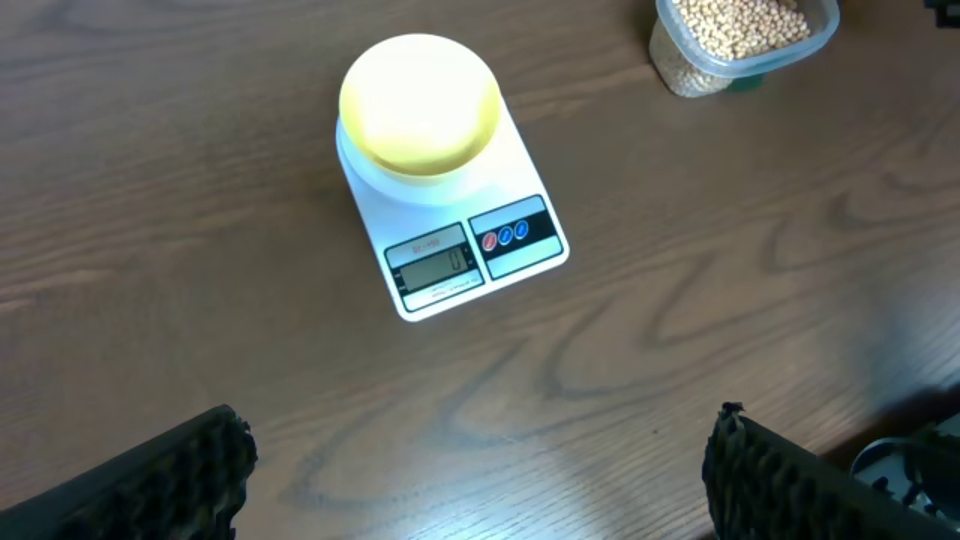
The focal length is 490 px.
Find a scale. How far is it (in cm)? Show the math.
Position in the image: (465, 233)
Endpoints: (365, 225), (531, 161)
Apparent size = sqrt((531 - 365)^2 + (225 - 161)^2) = 178 px
True size ≈ 15.1 cm
Distance = focal length * true size / apparent size = 490 * 15.1 / 178 = 41.6 cm
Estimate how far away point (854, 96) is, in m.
0.504
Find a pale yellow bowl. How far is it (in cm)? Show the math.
Position in the image: (417, 90)
Endpoints: (367, 51), (473, 157)
Apparent size = sqrt((473 - 367)^2 + (157 - 51)^2) = 150 px
True size ≈ 11.1 cm
Distance = focal length * true size / apparent size = 490 * 11.1 / 150 = 36.3 cm
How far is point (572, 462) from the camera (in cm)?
38.2
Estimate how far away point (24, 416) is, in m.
0.350
